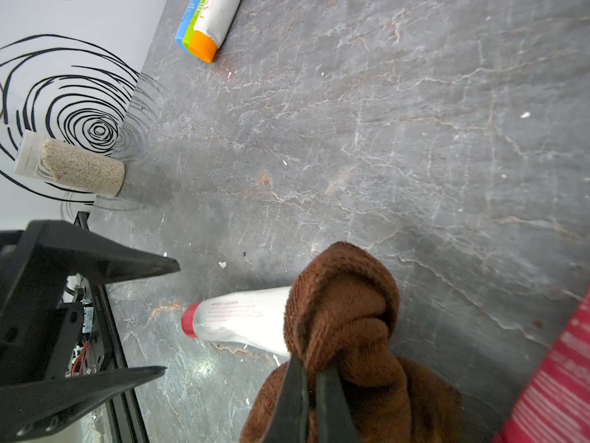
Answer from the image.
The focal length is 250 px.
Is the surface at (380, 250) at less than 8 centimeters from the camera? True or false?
False.

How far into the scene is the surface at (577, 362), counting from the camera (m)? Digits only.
0.07

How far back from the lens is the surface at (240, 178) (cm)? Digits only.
24

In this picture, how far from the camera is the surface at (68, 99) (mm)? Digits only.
526

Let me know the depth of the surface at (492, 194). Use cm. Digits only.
11

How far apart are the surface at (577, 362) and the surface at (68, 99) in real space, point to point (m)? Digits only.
0.76

